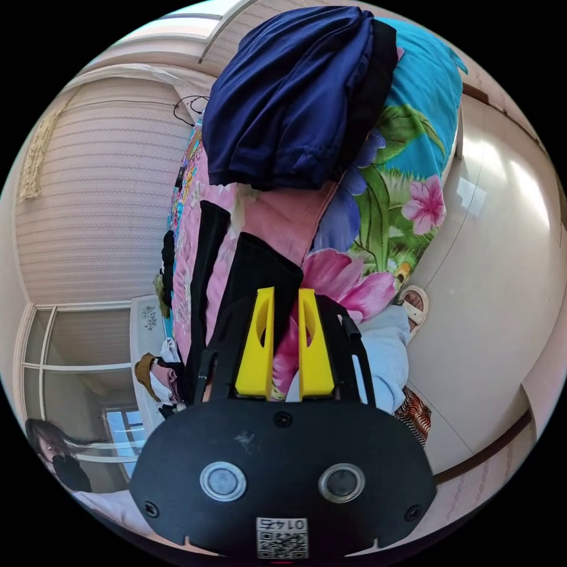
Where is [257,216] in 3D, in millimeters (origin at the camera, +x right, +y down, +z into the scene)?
(-36, -108, 232)

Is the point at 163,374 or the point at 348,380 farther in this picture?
the point at 163,374

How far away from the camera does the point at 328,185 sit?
0.150 metres

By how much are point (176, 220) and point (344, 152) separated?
132.6 cm

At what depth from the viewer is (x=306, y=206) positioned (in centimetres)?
17.0

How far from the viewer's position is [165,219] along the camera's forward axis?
1.678m

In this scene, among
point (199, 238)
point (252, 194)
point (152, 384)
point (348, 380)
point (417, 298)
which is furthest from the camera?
point (152, 384)

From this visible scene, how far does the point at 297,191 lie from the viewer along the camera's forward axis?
17.4cm

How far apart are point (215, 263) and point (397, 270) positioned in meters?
0.348

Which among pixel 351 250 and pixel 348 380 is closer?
pixel 348 380

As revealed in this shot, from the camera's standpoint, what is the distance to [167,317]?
1.522 metres

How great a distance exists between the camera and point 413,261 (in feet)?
0.573

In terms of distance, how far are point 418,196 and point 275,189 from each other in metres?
0.176

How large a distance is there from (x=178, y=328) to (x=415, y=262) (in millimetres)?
1199

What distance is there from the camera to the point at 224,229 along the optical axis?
0.334 m

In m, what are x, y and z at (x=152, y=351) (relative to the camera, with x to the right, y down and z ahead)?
(-1.560, 0.748, 1.566)

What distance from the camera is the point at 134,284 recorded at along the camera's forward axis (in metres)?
1.840

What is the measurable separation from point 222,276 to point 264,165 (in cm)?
24.0

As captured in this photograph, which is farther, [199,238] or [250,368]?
[199,238]

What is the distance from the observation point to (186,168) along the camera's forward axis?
0.909 meters

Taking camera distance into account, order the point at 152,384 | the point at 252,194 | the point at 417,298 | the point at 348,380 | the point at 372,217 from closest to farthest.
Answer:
the point at 348,380
the point at 372,217
the point at 252,194
the point at 417,298
the point at 152,384

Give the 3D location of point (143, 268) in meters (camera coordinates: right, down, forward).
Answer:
(-1.921, -0.285, 1.821)

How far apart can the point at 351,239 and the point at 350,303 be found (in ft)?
0.268
